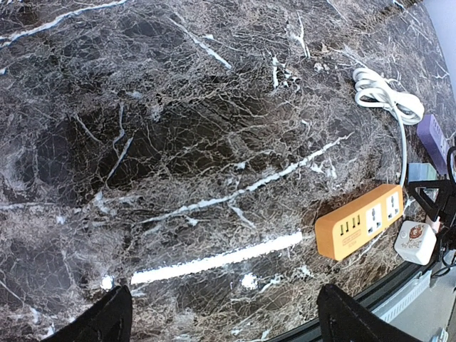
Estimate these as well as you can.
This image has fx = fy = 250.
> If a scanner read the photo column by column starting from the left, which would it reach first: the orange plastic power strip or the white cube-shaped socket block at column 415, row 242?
The orange plastic power strip
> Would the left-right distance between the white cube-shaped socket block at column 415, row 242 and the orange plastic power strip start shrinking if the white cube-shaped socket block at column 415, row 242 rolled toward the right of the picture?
No
